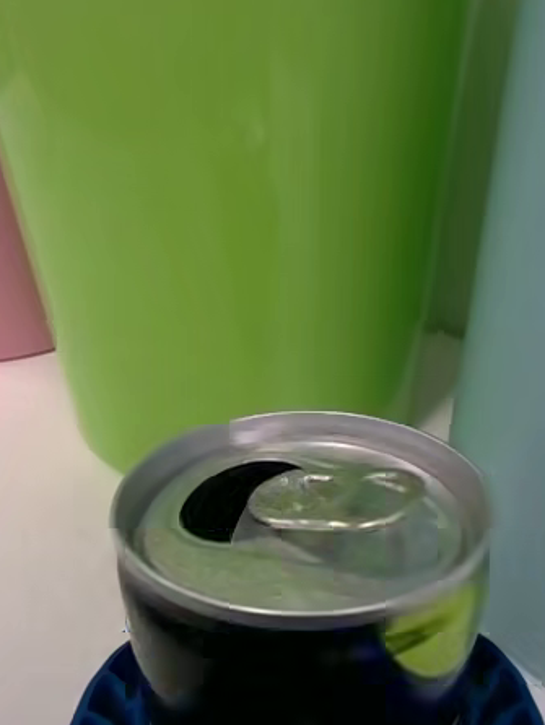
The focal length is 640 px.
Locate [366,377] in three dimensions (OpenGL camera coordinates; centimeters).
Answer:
(3.1, -0.5, -21.3)

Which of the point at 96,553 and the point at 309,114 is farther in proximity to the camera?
the point at 96,553

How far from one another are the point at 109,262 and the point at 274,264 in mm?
48

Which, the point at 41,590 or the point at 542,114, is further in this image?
the point at 41,590

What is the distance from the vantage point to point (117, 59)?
15.2 centimetres

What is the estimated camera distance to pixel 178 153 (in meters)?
0.161

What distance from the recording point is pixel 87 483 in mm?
244

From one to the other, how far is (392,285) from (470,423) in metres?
0.052

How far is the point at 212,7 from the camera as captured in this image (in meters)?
0.142

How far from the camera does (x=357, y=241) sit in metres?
0.181

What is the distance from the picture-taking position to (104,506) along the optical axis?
0.765 ft

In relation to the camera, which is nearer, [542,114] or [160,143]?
[542,114]

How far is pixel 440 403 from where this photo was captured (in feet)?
0.909

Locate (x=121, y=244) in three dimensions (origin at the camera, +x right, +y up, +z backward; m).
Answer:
(-0.041, 0.032, -0.182)

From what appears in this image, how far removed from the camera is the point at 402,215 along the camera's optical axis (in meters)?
0.186

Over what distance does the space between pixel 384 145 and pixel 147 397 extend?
0.106 metres

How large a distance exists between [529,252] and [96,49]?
10.6 centimetres
